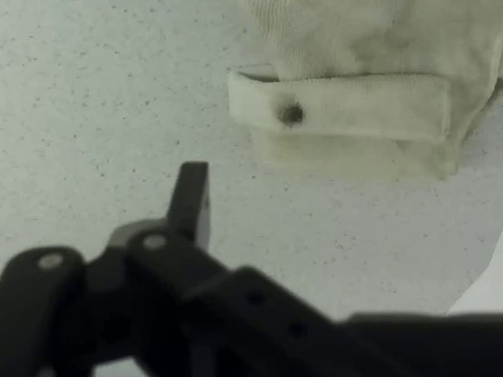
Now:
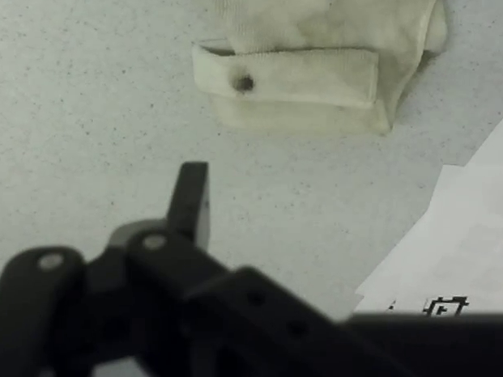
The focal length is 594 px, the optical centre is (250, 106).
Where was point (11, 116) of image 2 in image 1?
[16, 154]
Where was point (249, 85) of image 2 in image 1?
[297, 115]
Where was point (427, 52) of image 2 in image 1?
[500, 81]
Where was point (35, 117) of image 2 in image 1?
[43, 156]
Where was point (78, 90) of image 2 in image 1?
[93, 124]
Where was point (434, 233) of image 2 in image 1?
[493, 294]
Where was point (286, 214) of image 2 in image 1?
[325, 271]
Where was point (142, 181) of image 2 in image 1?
hidden
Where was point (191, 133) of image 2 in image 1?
[221, 176]
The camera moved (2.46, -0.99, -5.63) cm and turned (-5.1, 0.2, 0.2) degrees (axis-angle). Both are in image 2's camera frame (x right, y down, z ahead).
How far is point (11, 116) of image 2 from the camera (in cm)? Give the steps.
In image 1: (16, 154)
Lens distortion: small
Corrected for the turn = (16, 154) rotated by (5.1, -0.2, -0.2) degrees = (14, 102)
Parallax in y = 102 − 116 = -14 px
Pixels from centre = 102 − 106 = -4 px
Depth = (focal length × move down − pixels from centre × move ahead) ÷ parallax = (594 × (-0.99) − (-4) × (-5.63)) ÷ (-14) = (-588.06 − 22.52) ÷ (-14) = -610.58 ÷ (-14) = 43.6 cm
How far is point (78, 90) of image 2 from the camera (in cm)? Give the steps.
In image 1: (93, 124)
Lens distortion: small
Corrected for the turn = (93, 124) rotated by (5.1, -0.2, -0.2) degrees = (91, 72)
Parallax in y = 72 − 90 = -18 px
Pixels from centre = 72 − 106 = -34 px
Depth = (focal length × move down − pixels from centre × move ahead) ÷ parallax = (594 × (-0.99) − (-34) × (-5.63)) ÷ (-18) = (-588.06 − 191.42) ÷ (-18) = -779.48 ÷ (-18) = 43.3 cm
